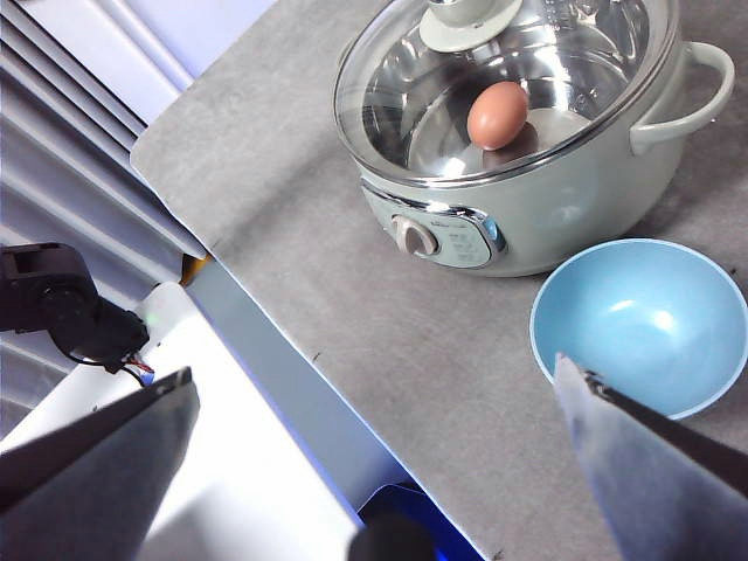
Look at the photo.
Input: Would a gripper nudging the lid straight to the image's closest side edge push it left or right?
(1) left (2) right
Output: (2)
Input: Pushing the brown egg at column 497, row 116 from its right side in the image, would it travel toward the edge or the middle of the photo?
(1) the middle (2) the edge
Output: (1)
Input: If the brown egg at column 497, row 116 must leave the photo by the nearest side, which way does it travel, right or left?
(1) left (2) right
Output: (2)
